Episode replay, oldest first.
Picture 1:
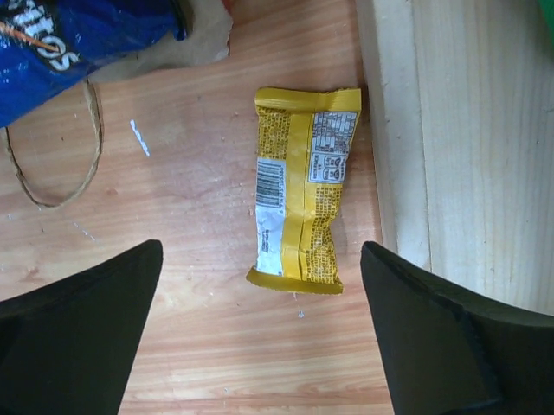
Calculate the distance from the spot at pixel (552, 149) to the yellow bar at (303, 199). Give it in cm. 14.5
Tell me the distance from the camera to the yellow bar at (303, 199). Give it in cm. 20.1
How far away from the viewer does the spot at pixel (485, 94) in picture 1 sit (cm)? 18.7
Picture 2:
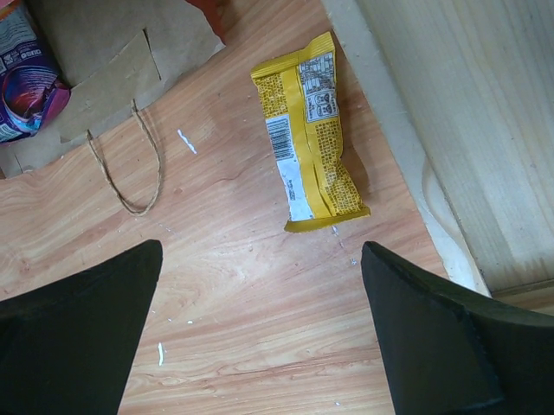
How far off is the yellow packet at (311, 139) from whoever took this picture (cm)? 22.4
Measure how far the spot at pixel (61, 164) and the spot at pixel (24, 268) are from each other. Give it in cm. 17.9
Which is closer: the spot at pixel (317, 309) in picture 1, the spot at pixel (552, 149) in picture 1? spot at pixel (552, 149) in picture 1
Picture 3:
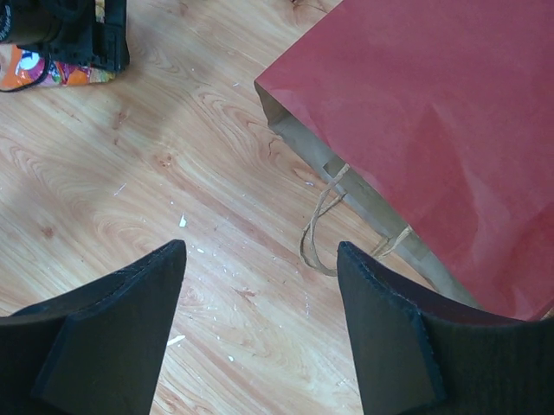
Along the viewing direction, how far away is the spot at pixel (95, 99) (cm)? 45.3
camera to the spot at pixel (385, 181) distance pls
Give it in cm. 26.9
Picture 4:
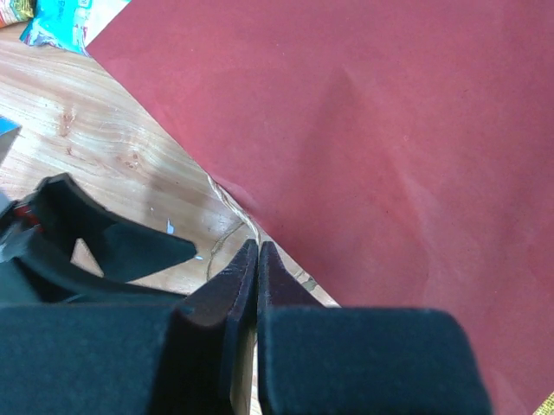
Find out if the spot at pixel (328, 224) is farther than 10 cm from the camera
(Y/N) Y
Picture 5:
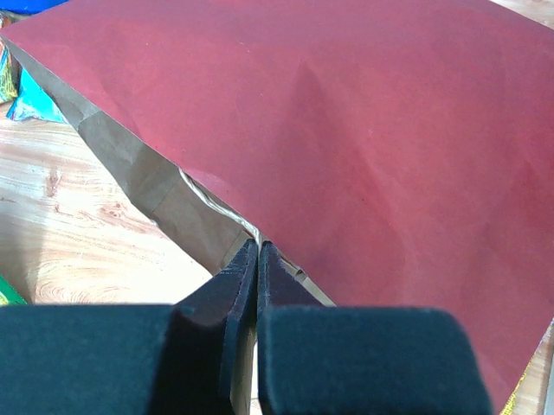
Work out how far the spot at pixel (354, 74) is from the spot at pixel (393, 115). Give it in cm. 3.3
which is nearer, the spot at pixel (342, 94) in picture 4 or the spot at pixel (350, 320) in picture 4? spot at pixel (350, 320) in picture 4
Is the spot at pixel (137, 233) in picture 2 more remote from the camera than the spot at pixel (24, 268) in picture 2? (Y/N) N
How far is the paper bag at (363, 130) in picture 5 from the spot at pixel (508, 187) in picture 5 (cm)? 9.2
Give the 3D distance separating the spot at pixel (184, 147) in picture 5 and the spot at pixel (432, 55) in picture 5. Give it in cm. 16.3
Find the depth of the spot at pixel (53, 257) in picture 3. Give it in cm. 41.2
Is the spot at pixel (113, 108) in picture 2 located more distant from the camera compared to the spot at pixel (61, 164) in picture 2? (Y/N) N
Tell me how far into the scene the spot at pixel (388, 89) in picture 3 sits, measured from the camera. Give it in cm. 28.5
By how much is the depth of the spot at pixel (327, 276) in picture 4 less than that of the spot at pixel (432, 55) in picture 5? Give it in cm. 5.1
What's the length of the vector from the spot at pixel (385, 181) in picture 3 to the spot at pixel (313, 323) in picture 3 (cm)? 18.8
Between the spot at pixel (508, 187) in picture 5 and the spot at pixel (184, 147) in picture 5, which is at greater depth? spot at pixel (508, 187) in picture 5
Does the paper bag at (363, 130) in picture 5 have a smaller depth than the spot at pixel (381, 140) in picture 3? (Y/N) Y
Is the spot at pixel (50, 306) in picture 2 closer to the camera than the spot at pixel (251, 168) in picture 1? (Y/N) Y
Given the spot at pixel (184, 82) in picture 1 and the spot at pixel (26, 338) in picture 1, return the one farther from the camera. spot at pixel (184, 82) in picture 1
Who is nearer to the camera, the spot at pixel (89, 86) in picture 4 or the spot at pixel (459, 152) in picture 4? spot at pixel (459, 152) in picture 4
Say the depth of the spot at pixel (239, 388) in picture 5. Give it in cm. 6.7
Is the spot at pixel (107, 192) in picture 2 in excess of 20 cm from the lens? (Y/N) Y
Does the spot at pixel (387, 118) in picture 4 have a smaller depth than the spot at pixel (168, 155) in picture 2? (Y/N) Y
